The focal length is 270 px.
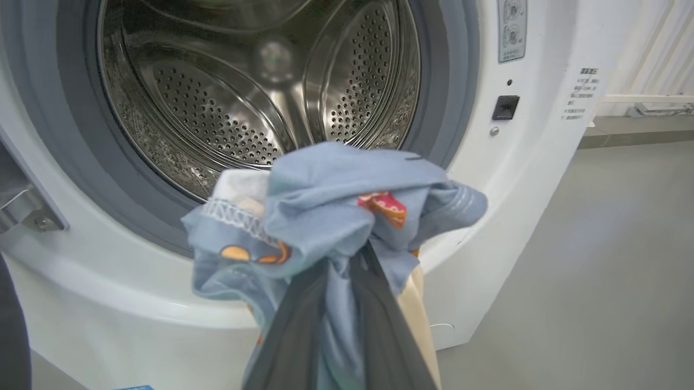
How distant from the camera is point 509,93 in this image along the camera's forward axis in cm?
22.4

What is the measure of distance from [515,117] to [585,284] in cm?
61.5

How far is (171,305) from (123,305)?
0.131ft

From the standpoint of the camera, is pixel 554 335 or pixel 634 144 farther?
pixel 634 144

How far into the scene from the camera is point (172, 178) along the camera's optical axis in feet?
0.892

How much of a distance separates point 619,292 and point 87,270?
937 millimetres

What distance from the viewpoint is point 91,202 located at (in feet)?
0.616

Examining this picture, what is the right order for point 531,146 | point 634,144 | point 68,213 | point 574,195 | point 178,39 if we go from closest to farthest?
1. point 68,213
2. point 531,146
3. point 178,39
4. point 574,195
5. point 634,144

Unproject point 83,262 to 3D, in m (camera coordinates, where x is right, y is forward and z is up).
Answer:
(-0.216, 0.211, -0.060)

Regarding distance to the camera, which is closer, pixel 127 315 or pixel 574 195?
pixel 127 315

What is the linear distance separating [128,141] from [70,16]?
0.367ft

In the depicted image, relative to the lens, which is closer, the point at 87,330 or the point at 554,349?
the point at 87,330

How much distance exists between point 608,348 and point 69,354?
2.694ft

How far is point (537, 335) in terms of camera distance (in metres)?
0.508

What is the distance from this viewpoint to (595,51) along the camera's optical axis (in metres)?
0.200

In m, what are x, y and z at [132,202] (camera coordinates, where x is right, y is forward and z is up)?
(-0.161, 0.198, -0.010)

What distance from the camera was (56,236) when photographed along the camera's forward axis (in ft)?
0.634

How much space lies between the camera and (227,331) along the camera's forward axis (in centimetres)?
28.4

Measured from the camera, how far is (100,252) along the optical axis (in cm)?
21.0

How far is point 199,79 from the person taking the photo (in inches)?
17.59

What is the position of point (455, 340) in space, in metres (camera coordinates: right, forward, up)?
(0.193, 0.468, -0.267)

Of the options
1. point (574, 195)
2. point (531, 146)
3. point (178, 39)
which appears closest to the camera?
point (531, 146)

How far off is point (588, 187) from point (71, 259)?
131.9cm
